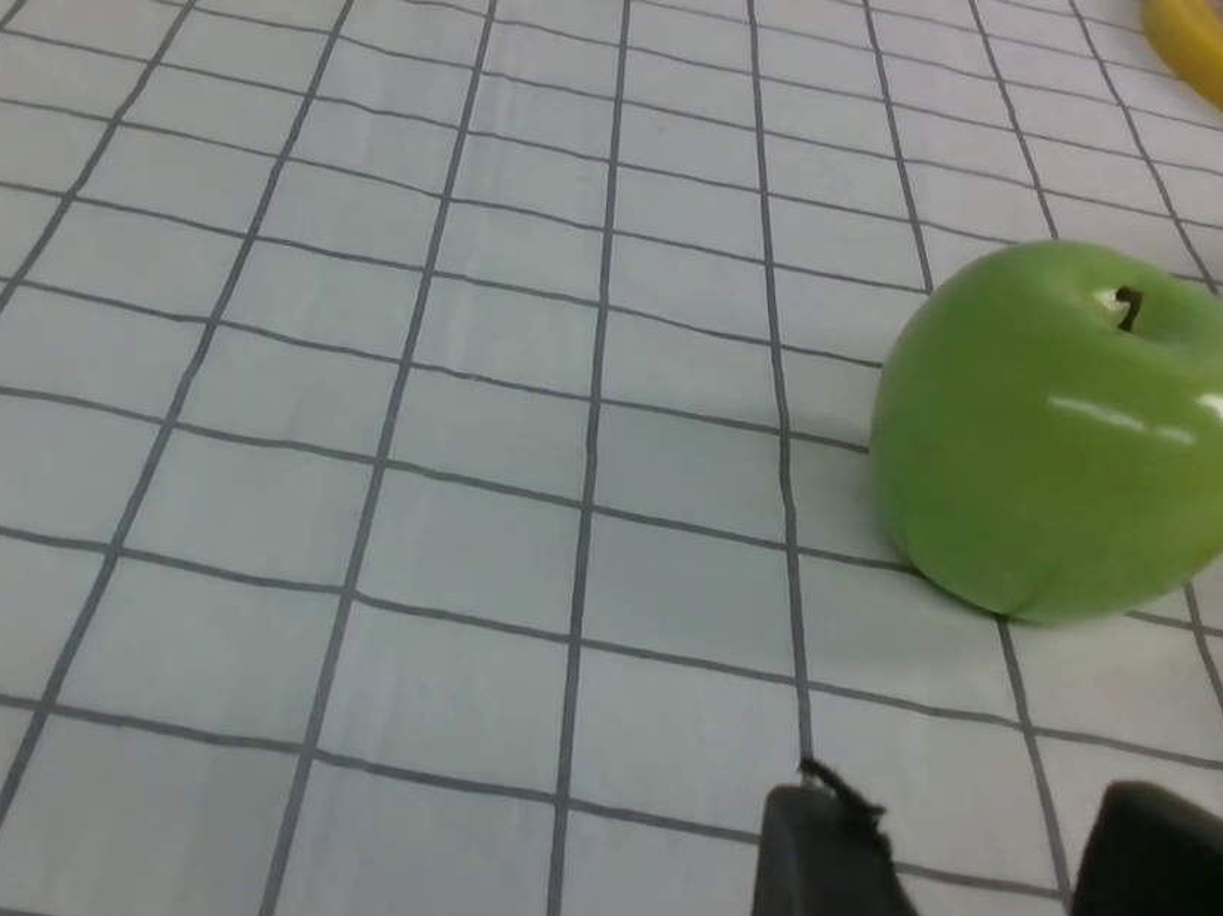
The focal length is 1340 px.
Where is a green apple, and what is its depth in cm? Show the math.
Location: (1079, 390)
Edge pixels: (991, 609), (1149, 264)
Size in the image = √((1149 - 991)² + (609 - 264)²) = 379 px
Real size ≈ 7.7 cm
Depth = focal length × real size / size in the image = 1340 × 7.7 / 379 = 27.2 cm
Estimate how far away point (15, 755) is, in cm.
22.9
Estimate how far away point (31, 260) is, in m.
0.324
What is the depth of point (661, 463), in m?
0.314
